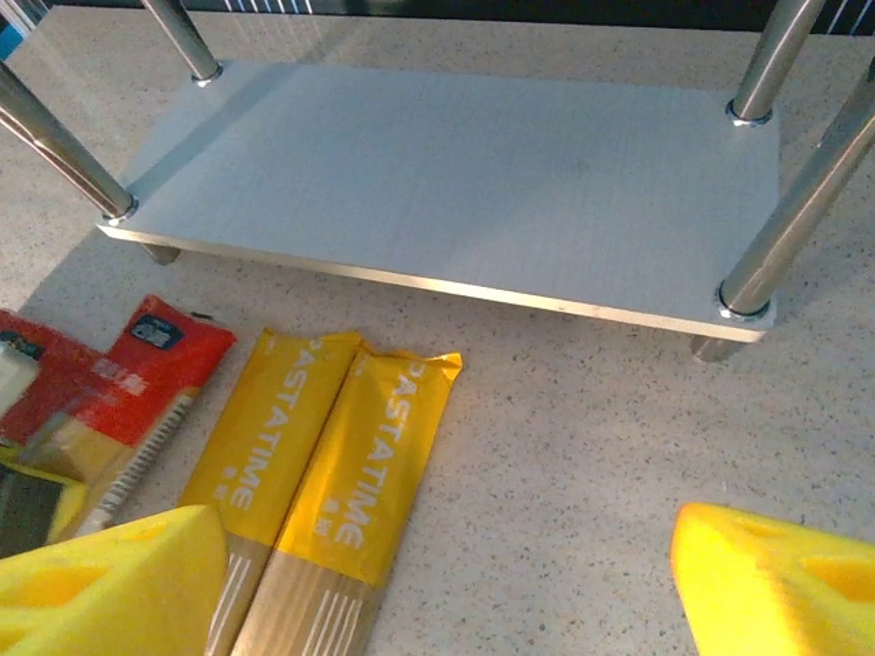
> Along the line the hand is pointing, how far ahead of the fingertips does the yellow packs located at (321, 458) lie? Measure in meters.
Around 0.208 m
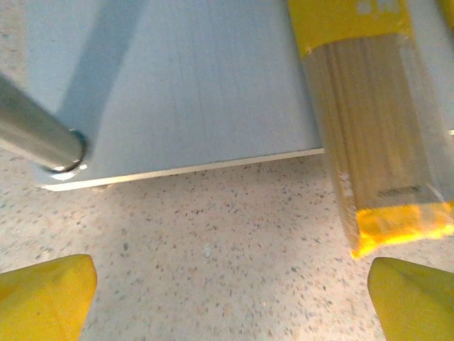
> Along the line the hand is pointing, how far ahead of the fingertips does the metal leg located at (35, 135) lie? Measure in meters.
Around 0.046 m
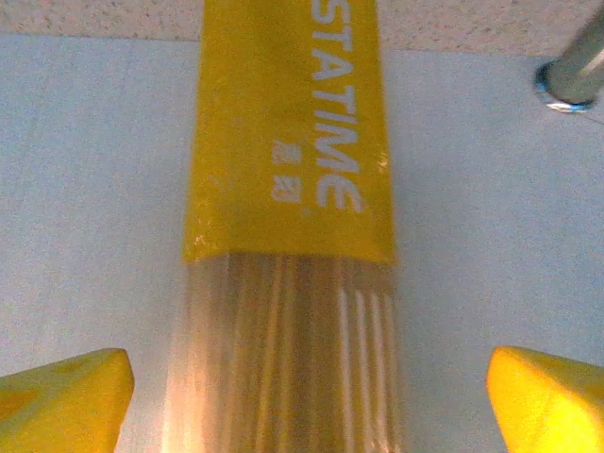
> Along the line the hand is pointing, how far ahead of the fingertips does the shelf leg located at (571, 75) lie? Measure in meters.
Around 0.110 m
